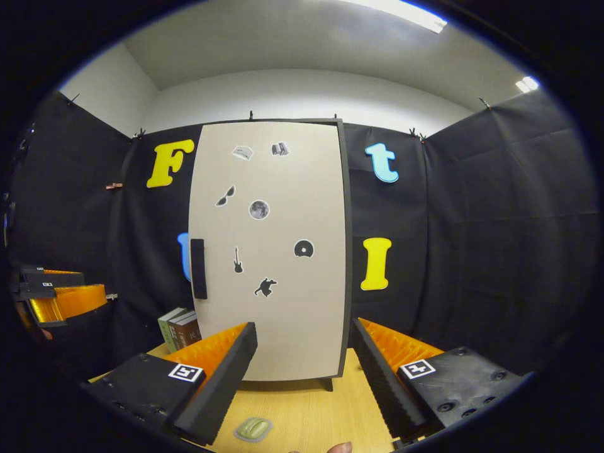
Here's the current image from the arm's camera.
[request] What's the z-distance of the handle at 198,268 from the camera? No need to be exact.
[reply] The handle at 198,268 sits about 15 in away.
[request] What's the camera's distance to the surface at 382,129? No need to be exact.
[reply] About 44 in from the camera.
[request] Of the surface at 148,128 and the door at 273,251, which has the smaller depth?
[reply] That would be the door at 273,251.
[request] Compare the surface at 333,106 with the surface at 170,258: which one is closer to the camera?
[reply] The surface at 170,258 is nearer.
[request] Which is nearer in depth, the surface at 413,359 or the surface at 395,148?
[reply] The surface at 413,359, it seems.
[request] Is the surface at 417,175 in excess of 30 in from the lens?
[reply] Yes
[request] How far is the door at 273,251 from the handle at 198,268? No need to be exact.
[reply] About 7 in.
